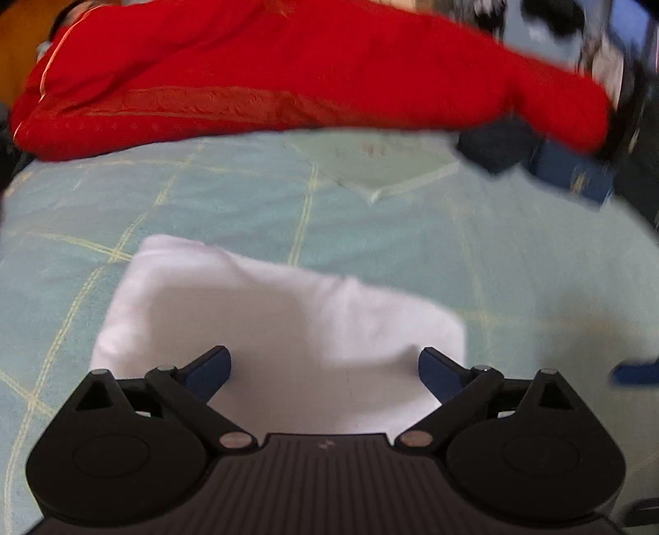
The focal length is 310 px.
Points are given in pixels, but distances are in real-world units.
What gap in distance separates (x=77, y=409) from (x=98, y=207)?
29.7cm

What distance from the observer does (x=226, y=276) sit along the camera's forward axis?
0.188m

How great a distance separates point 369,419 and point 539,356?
0.537 ft

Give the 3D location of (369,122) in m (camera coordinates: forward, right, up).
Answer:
(0.406, 0.063, 0.227)

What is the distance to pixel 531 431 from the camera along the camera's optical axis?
0.054 metres

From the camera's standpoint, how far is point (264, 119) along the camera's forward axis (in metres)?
0.364

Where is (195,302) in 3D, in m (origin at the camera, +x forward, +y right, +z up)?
(0.171, -0.078, -0.014)

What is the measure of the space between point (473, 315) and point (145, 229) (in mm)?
295

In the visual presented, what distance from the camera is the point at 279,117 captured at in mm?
369

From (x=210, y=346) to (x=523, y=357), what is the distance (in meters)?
0.223

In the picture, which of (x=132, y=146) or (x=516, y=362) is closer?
(x=516, y=362)

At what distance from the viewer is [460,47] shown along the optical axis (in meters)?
0.439

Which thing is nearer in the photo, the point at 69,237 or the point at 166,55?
the point at 69,237

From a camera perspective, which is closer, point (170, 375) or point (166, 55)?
point (170, 375)

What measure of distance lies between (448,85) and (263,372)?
519 mm

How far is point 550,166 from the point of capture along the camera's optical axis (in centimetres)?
37.8

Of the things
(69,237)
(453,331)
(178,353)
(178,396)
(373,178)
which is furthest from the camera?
(373,178)

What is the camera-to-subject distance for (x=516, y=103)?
1.441 ft

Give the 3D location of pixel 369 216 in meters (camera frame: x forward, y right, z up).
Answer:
(0.291, 0.042, 0.060)

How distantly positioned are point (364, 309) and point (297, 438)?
0.402ft

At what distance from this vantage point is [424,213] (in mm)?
306

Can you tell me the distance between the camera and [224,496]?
43 millimetres

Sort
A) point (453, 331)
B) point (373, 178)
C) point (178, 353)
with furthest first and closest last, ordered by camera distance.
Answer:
1. point (373, 178)
2. point (453, 331)
3. point (178, 353)
